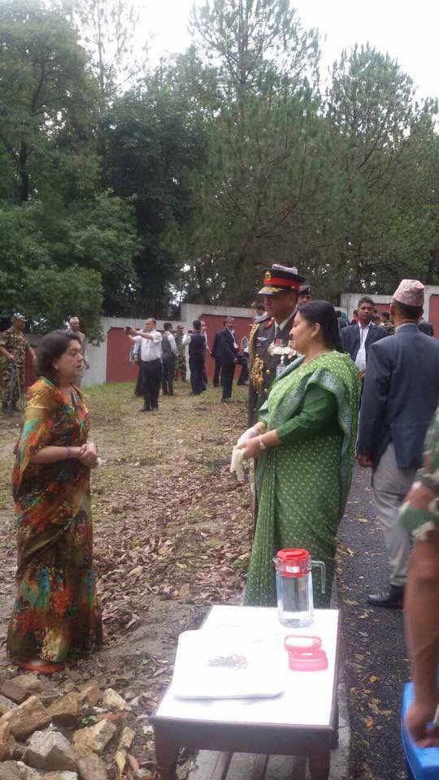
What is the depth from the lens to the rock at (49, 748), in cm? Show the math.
Opposite edges: (23, 757), (76, 757)
Physical size parallel to the image plane ~ 21.2 cm
Size in the image = 76 - 23 = 53 px
Focal length ~ 770 px
Distance = focal length * physical size / size in the image = 770 * 21.2 / 53 = 308.0 cm
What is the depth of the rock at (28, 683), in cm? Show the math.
Opposite edges: (17, 675), (41, 690)
Physical size parallel to the image plane ~ 14.9 cm
Size in the image = sqrt((41 - 17)**2 + (690 - 675)**2) = 28 px
Distance = focal length * physical size / size in the image = 770 * 14.9 / 28 = 409.8 cm
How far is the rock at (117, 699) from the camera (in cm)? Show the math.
Opposite edges: (105, 690), (127, 709)
Physical size parallel to the image plane ~ 14.7 cm
Size in the image = sqrt((127 - 105)**2 + (709 - 690)**2) = 29 px
Distance = focal length * physical size / size in the image = 770 * 14.7 / 29 = 390.3 cm
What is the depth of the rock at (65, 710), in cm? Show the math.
Opposite edges: (47, 708), (82, 708)
Physical size parallel to the image plane ~ 16.4 cm
Size in the image = 82 - 47 = 35 px
Distance = focal length * physical size / size in the image = 770 * 16.4 / 35 = 360.8 cm
